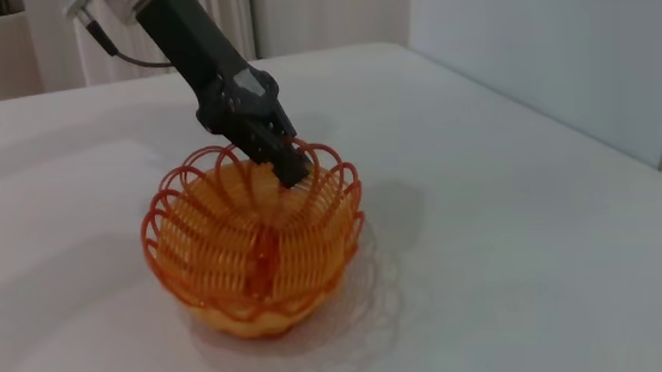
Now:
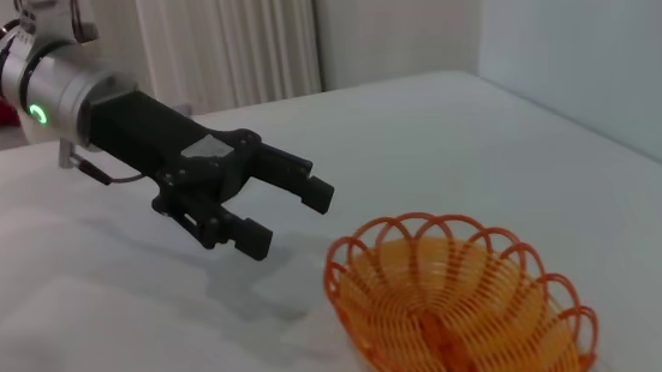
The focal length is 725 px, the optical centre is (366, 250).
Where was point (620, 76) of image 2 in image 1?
[543, 47]
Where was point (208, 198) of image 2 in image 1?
moved
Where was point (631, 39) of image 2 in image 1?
[553, 10]
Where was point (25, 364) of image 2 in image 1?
out of view
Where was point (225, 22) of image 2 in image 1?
out of view
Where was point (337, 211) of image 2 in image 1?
hidden
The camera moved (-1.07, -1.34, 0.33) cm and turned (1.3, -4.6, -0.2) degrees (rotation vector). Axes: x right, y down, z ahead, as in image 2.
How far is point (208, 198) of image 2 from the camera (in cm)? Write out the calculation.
Same point in image 1: it moved, so can't triangulate
Depth ≈ 41.0 cm
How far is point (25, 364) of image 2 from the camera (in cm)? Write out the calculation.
Same point in image 1: out of view, so can't triangulate
Depth ≈ 42.1 cm
